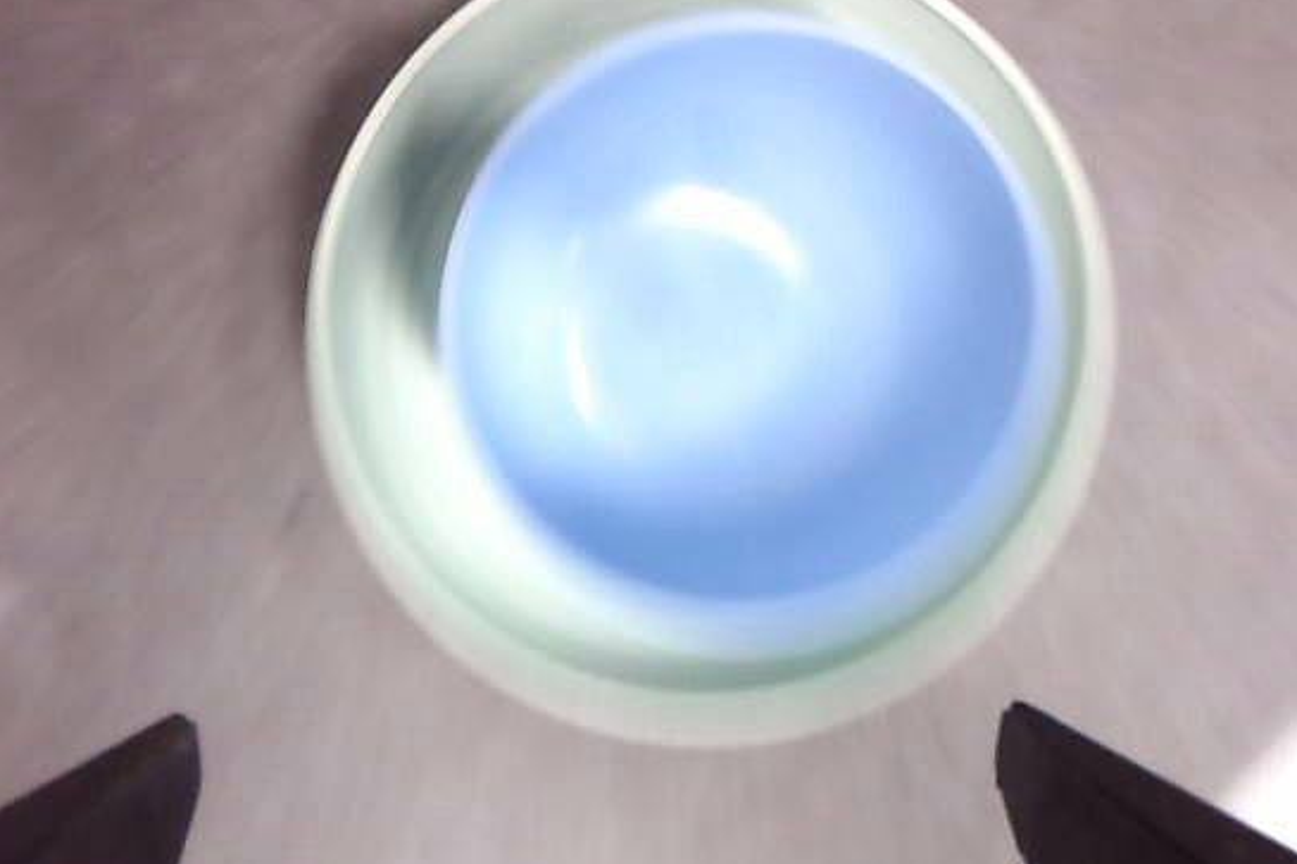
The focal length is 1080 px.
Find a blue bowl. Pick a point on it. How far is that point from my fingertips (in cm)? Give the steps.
Where the fingertips would meet: at (612, 739), depth ≈ 12.3 cm
Blue bowl: at (757, 346), depth ≈ 28.8 cm
Ahead = object depth - fingertip depth = 28.8 - 12.3 = 16.5 cm
Right of the fingertips ≈ 4.0 cm
Down from the fingertips ≈ -6.5 cm
Total distance = √(ahead² + right² + down²) = √(16.5² + 4.0² + (-6.5)²) = 18.2 cm
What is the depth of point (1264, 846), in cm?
8.8
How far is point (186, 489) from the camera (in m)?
0.281
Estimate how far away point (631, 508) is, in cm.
27.2
